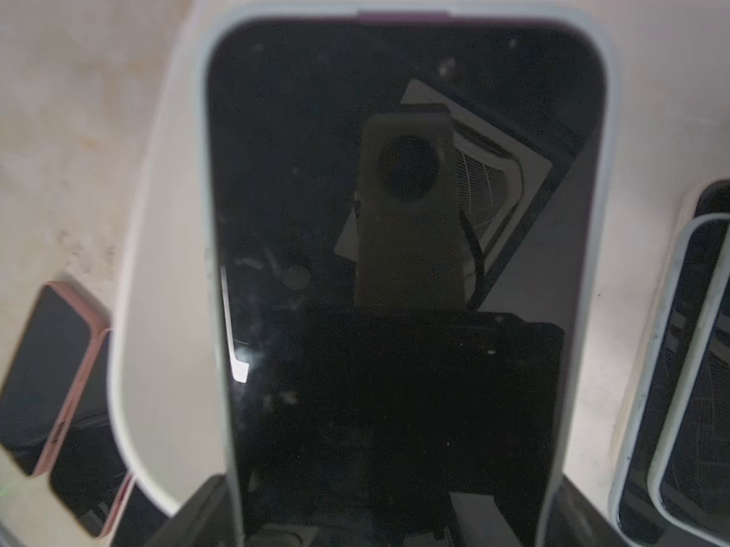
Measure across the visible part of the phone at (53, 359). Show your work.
Real size ≈ 16.0 cm
Opposite edges: (13, 459), (80, 293)
Size in the image = √((80 - 13)² + (459 - 293)²) = 179 px
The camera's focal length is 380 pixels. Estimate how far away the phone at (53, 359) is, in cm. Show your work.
Distance from the camera = focal length · real size / size in the image = 380 · 16.0 / 179 = 34.0 cm
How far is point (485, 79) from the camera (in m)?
0.061
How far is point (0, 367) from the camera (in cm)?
34.8
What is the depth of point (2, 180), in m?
0.347
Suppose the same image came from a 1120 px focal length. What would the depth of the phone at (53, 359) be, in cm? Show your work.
Distance from the camera = focal length · real size / size in the image = 1120 · 16.0 / 179 = 100.1 cm
